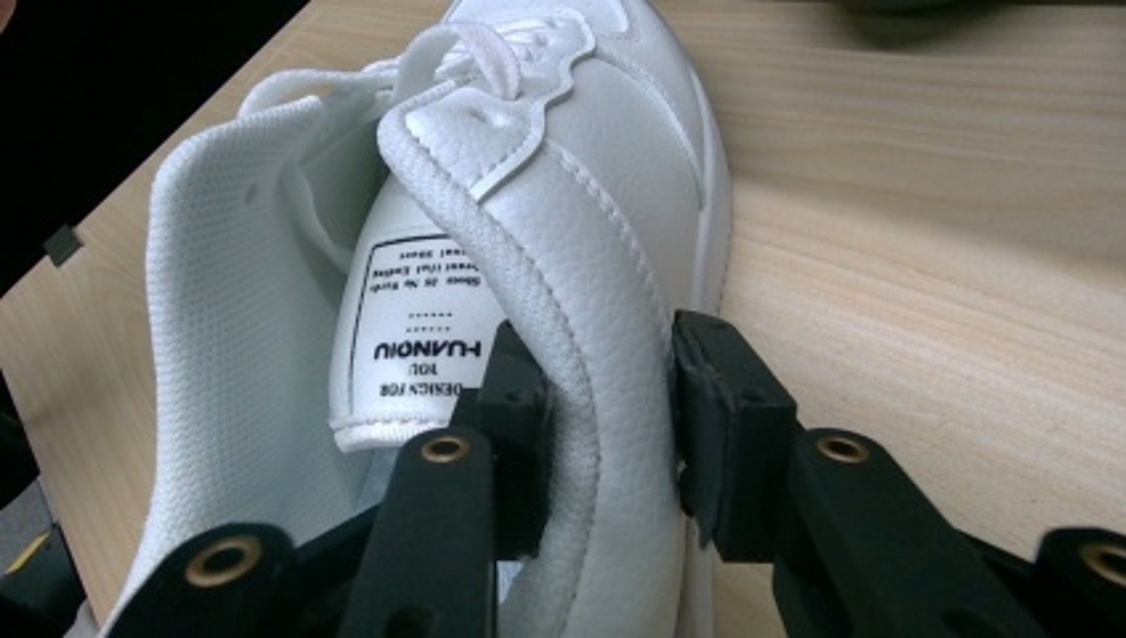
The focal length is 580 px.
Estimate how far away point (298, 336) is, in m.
0.114
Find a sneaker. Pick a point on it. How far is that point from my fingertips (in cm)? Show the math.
Where the fingertips would meet: at (607, 352), depth ≈ 11.2 cm
Sneaker: at (521, 232), depth ≈ 8.4 cm
Forward = object depth − fingertip depth = 8.4 − 11.2 = -2.8 cm
Right of the fingertips ≈ -1.5 cm
Down from the fingertips ≈ -1.9 cm
Straight-line distance = √(forward² + right² + down²) = √((-2.8)² + (-1.5)² + (-1.9)²) = 3.7 cm
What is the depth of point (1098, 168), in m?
0.148
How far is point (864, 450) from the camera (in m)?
0.068
